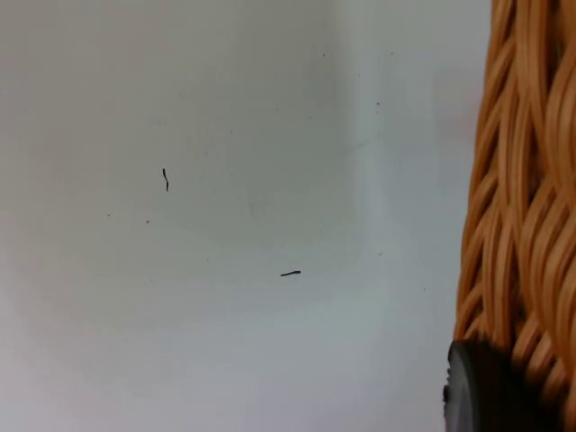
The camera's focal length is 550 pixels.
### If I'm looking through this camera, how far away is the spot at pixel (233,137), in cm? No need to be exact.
Approximately 34 cm.

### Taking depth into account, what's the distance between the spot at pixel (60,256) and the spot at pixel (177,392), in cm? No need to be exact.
Approximately 11 cm.

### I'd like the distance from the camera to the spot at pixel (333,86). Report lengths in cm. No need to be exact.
Approximately 36 cm.

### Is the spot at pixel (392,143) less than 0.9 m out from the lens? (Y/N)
Y.

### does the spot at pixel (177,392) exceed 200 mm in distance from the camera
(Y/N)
Y.

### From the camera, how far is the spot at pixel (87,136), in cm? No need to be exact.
Approximately 31 cm.

